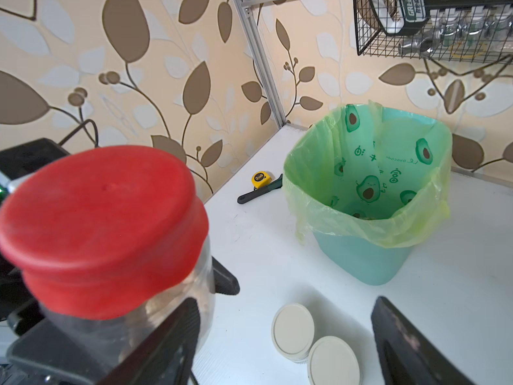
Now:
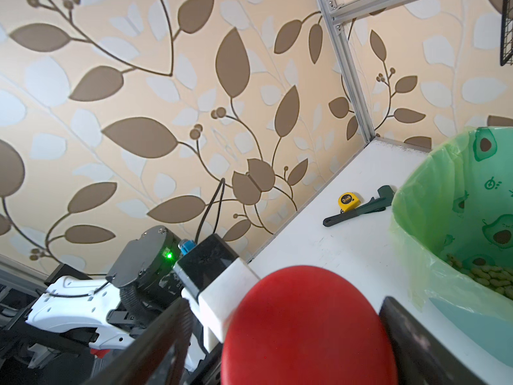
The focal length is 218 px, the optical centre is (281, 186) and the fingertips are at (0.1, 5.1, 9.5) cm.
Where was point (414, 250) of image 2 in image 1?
[297, 195]
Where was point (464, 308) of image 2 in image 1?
[329, 233]
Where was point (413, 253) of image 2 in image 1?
[297, 199]
